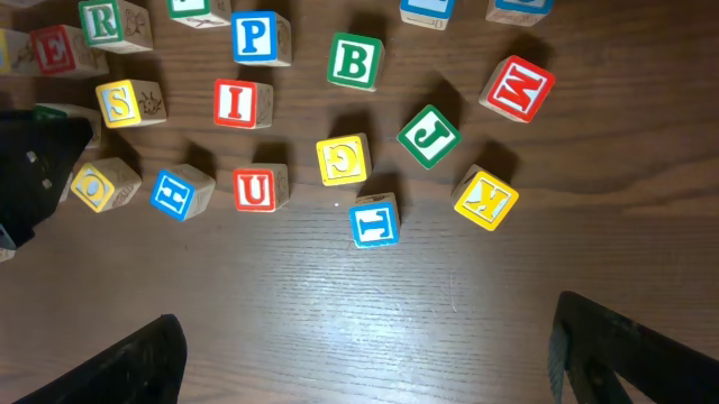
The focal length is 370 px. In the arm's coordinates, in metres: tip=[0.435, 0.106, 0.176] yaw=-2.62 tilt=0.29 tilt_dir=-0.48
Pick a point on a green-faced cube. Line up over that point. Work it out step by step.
Green-faced cube: at (428, 136)
Spot straight below the gripper: (393, 211)
Error right in the image: about 0.020 m
Error up in the image: about 0.049 m
Image right, in the arm's axes = (cos(yaw), sin(yaw)) = (cos(-2.62), sin(-2.62)) = (-0.867, -0.498)
Image up, in the arm's axes = (-sin(yaw), cos(yaw)) = (0.498, -0.867)
Move = error right * image right + error up * image up = 0.020 * (-0.867, -0.498) + 0.049 * (0.498, -0.867) = (0.007, -0.052) m
Target = tip + move = (0.435, 0.106) + (0.007, -0.052) = (0.442, 0.054) m
Distance to move = sqrt(0.007^2 + (-0.052)^2) = 0.052 m
Lined up before moving (within 0.02 m)? 0.052 >= 0.02, so no
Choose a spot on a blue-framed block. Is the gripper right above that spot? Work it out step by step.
Blue-framed block: at (173, 192)
Spot straight below the gripper: (393, 211)
Error right in the image: about -0.162 m
Error up in the image: about 0.008 m
Image right, in the arm's axes = (cos(yaw), sin(yaw)) = (cos(-2.62), sin(-2.62)) = (-0.867, -0.498)
Image up, in the arm's axes = (-sin(yaw), cos(yaw)) = (0.498, -0.867)
Move = error right * image right + error up * image up = -0.162 * (-0.867, -0.498) + 0.008 * (0.498, -0.867) = (0.144, 0.074) m
Target = tip + move = (0.435, 0.106) + (0.144, 0.074) = (0.579, 0.180) m
Distance to move = sqrt(0.144^2 + 0.074^2) = 0.162 m
Lined up (within 0.02 m)? 0.162 >= 0.02, so no
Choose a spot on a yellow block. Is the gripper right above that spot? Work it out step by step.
Yellow block: at (488, 200)
Spot straight below the gripper: (393, 211)
Error right in the image: about 0.060 m
Error up in the image: about 0.010 m
Image right, in the arm's axes = (cos(yaw), sin(yaw)) = (cos(-2.62), sin(-2.62)) = (-0.867, -0.498)
Image up, in the arm's axes = (-sin(yaw), cos(yaw)) = (0.498, -0.867)
Move = error right * image right + error up * image up = 0.060 * (-0.867, -0.498) + 0.010 * (0.498, -0.867) = (-0.047, -0.039) m
Target = tip + move = (0.435, 0.106) + (-0.047, -0.039) = (0.388, 0.067) m
Distance to move = sqrt((-0.047)^2 + (-0.039)^2) = 0.061 m
Lined up (within 0.02 m)? 0.061 >= 0.02, so no
